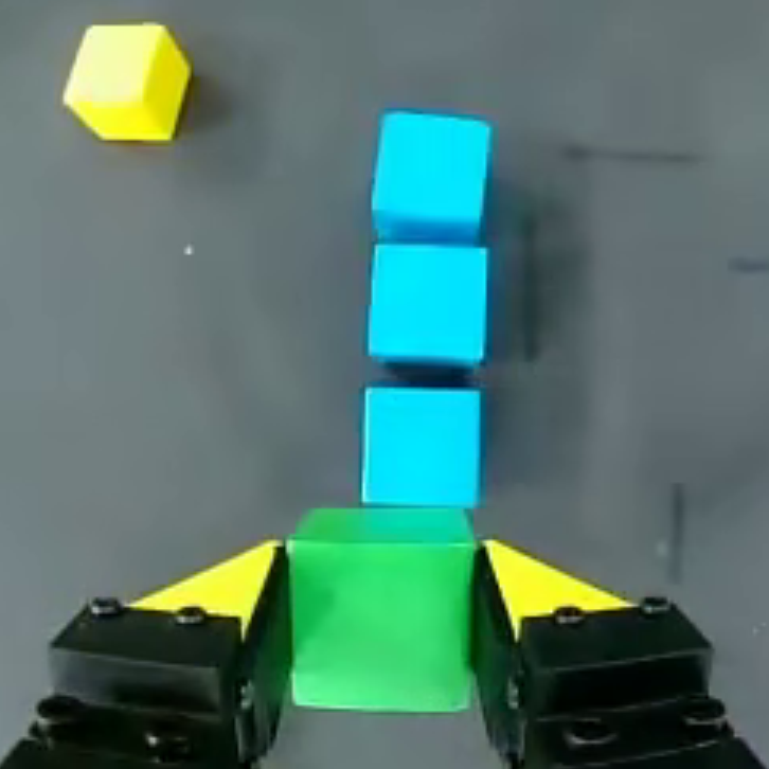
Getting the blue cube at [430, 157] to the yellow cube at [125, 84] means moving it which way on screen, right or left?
left
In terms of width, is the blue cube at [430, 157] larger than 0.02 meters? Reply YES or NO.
YES
